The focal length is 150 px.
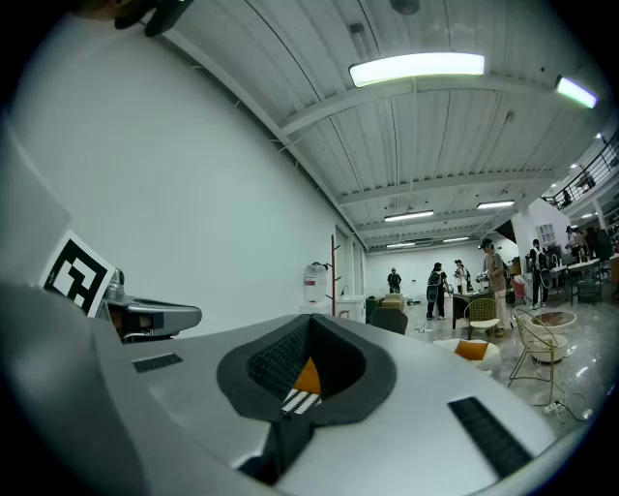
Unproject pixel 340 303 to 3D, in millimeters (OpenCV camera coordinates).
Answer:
(546, 1110, 2593)

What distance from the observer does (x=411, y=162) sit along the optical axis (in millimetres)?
1989

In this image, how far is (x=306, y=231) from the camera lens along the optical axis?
2.136m

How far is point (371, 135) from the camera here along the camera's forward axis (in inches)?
64.82

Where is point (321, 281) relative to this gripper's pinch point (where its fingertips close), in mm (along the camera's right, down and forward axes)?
(130, 409, 1677)

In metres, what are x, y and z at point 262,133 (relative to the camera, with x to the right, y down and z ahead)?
(-0.605, -1.368, 1.502)

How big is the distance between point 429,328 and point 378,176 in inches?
134.88

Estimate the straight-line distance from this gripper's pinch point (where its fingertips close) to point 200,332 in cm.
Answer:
105.9

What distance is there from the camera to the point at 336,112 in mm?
1340

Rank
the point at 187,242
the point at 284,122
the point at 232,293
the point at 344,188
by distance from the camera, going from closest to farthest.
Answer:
the point at 187,242 < the point at 232,293 < the point at 284,122 < the point at 344,188

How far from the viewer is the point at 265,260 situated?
136.8 cm

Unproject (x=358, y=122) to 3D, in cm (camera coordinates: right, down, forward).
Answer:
(58.9, -153.7, 148.9)

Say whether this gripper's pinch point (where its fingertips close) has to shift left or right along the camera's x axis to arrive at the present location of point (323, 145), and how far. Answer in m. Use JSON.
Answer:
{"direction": "right", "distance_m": 0.179}

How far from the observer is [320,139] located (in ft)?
5.909

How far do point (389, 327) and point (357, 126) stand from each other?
253.2cm

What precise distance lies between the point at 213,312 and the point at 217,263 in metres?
0.346

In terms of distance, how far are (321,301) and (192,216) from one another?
5.126ft

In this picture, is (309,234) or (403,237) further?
(403,237)

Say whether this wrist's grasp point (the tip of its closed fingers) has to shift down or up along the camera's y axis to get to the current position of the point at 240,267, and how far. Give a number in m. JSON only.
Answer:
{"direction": "down", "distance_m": 0.138}

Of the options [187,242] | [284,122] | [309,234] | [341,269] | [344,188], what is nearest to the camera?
[187,242]

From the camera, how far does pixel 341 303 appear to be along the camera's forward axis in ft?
8.485

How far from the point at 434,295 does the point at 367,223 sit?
2.892 meters

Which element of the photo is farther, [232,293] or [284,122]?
[284,122]

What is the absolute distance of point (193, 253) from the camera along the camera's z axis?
0.796 meters

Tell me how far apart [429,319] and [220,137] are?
5.387 metres

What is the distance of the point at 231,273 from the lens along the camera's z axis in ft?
3.374

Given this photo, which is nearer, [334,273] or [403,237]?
[334,273]
